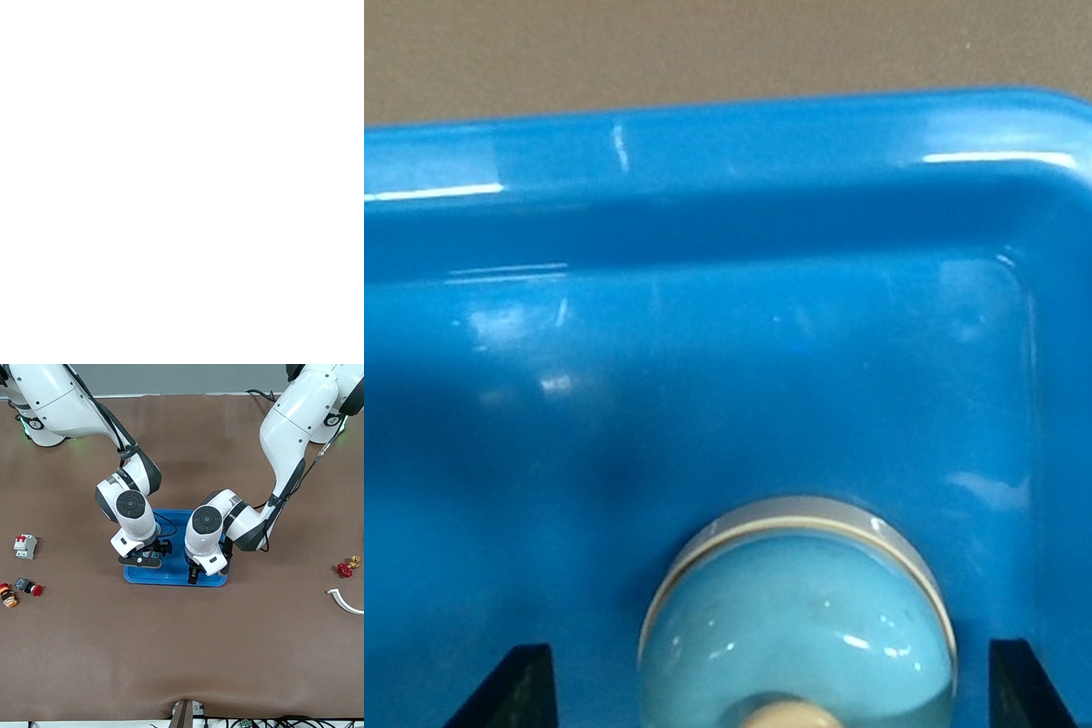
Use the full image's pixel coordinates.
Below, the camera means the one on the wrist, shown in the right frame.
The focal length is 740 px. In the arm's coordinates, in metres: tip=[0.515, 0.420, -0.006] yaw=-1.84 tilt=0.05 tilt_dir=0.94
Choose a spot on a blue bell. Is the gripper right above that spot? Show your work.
Blue bell: pixel (793, 662)
Spot straight below the gripper: (771, 654)
Offset right in the picture ≈ 0.009 m
Offset up in the picture ≈ 0.017 m
Picture right, in the arm's axes = (cos(yaw), sin(yaw)) = (cos(-1.84), sin(-1.84)) = (-0.266, -0.964)
Picture up, in the arm's axes = (-sin(yaw), cos(yaw)) = (0.964, -0.266)
Move = offset right × picture right + offset up × picture up = 0.009 × (-0.266, -0.964) + 0.017 × (0.964, -0.266) = (0.014, -0.013) m
Target = tip + move = (0.515, 0.420) + (0.014, -0.013) = (0.529, 0.407) m
Length of the move = √(0.014² + (-0.013)²) = 0.019 m
Lined up (within 0.02 m)? 0.019 < 0.02, so yes
